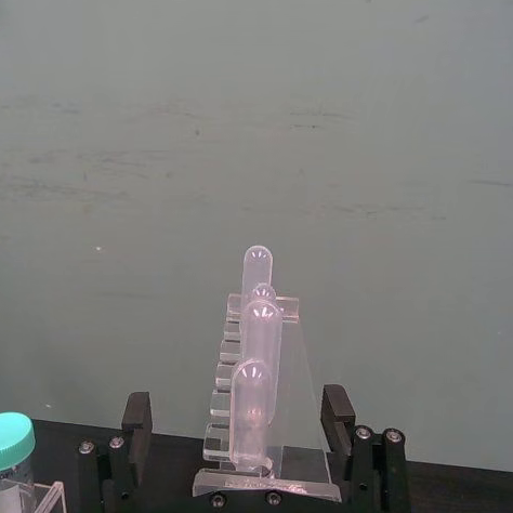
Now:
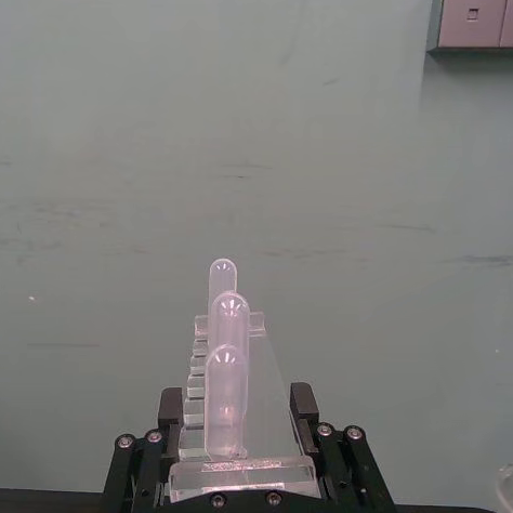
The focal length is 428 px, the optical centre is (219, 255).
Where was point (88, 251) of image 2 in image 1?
[153, 203]
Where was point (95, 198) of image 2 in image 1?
[162, 149]
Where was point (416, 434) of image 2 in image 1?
[480, 401]
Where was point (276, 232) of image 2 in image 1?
[347, 187]
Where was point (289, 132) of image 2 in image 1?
[368, 79]
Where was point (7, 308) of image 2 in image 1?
[73, 257]
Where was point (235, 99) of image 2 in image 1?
[311, 42]
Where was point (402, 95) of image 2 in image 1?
[500, 36]
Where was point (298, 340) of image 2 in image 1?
[362, 300]
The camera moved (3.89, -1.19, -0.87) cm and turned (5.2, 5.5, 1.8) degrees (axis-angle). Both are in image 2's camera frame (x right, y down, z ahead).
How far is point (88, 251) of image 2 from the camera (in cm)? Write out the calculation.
In image 1: (153, 203)
Lens distortion: small
With the camera's turn undone = (153, 203) rotated by (-5.2, -5.5, -1.8) degrees = (110, 244)
Disparity in x = 110 - 88 = 22 px
Pixels from centre = 110 - 219 = -109 px
Depth = (focal length * move right - pixels from centre * move ahead) / disparity = (428 * 3.89 - (-109) * (-0.87)) / 22 = (1664.92 - 94.83) / 22 = 1570.09 / 22 = 71.4 cm
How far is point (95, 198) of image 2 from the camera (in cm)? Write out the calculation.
In image 1: (162, 149)
Lens distortion: small
With the camera's turn undone = (162, 149) rotated by (-5.2, -5.5, -1.8) degrees = (118, 190)
Disparity in x = 118 - 95 = 23 px
Pixels from centre = 118 - 219 = -101 px
Depth = (focal length * move right - pixels from centre * move ahead) / disparity = (428 * 3.89 - (-101) * (-0.87)) / 23 = (1664.92 - 87.87) / 23 = 1577.05 / 23 = 68.6 cm
